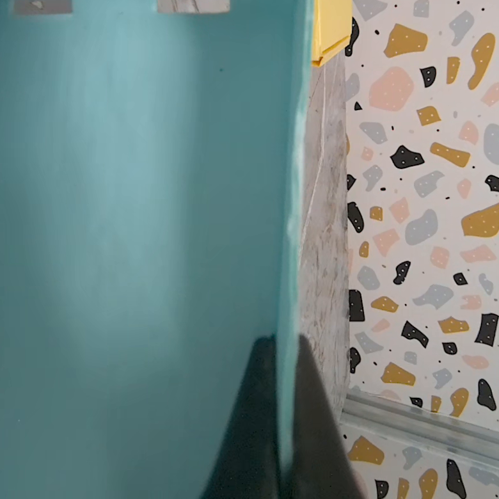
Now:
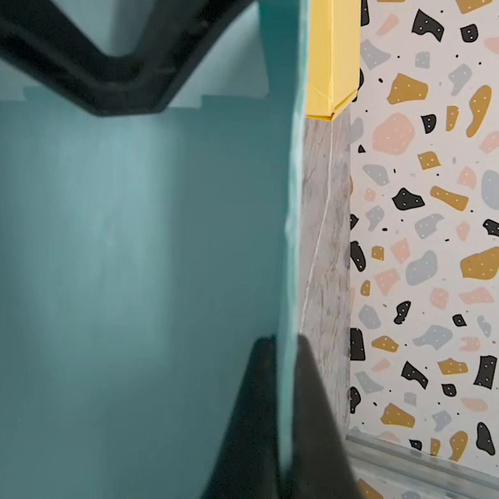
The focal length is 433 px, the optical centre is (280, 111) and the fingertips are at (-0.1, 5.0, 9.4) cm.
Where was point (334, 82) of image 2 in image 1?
[322, 22]
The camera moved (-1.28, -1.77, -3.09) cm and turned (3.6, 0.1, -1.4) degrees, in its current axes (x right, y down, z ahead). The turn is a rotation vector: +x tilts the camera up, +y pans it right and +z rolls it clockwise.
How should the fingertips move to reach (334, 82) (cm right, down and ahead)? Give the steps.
Match in image 1: (322, 22)
Lens distortion: small, but non-square pixels can throw off triangulation
Estimated depth ~ 35.0 cm
Right of the camera = (x - centre x) * depth / focal length = (334 - 280) * 35.0 / 433 = 4.4 cm
Down from the camera = (y - centre y) * depth / focal length = (82 - 111) * 35.0 / 433 = -2.3 cm
From the fingertips = (right, down, depth) - fingertips = (4.4, -2.3, 35.0) - (-0.1, 5.0, 9.4) = (4.5, -7.3, 25.6) cm
Between the fingers? no
